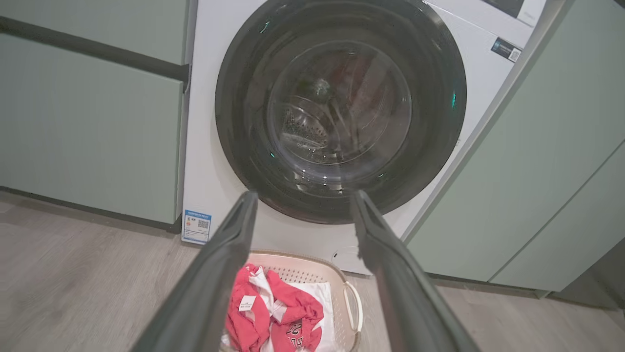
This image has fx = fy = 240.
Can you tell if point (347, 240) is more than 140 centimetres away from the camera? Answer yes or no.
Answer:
no
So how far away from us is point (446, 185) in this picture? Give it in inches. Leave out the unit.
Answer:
24.6
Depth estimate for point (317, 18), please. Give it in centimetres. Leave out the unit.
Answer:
39.6
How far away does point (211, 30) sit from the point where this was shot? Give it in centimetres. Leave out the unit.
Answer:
41.8
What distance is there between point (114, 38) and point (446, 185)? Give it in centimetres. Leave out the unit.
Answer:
78.4
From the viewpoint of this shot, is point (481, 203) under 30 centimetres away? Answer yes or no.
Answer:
no
